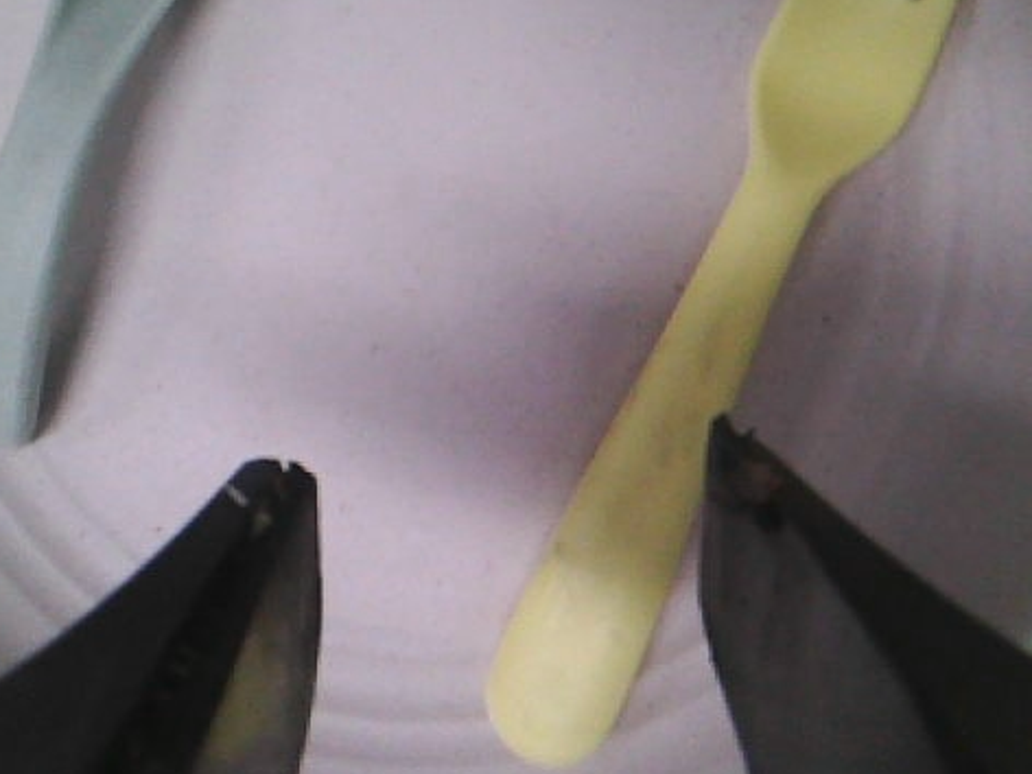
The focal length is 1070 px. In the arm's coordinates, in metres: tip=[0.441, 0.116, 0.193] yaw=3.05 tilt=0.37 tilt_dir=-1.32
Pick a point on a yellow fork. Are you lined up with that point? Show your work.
Yellow fork: pixel (855, 33)
Where the gripper would land: (558, 417)
Gap right in the picture ≈ 0.049 m
Gap up in the picture ≈ 0.062 m
Picture right, in the arm's axes = (cos(yaw), sin(yaw)) = (cos(3.05), sin(3.05)) = (-0.996, 0.091)
Picture up, in the arm's axes = (-sin(yaw), cos(yaw)) = (-0.091, -0.996)
Move = gap right × picture right + gap up × picture up = 0.049 × (-0.996, 0.091) + 0.062 × (-0.091, -0.996) = (-0.054, -0.057) m
New position = tip + move = (0.441, 0.116) + (-0.054, -0.057) = (0.387, 0.059) m
Distance to move = √((-0.054)² + (-0.057)²) = 0.079 m
Lined up (within 0.02 m)? 0.079 ≥ 0.02, so no
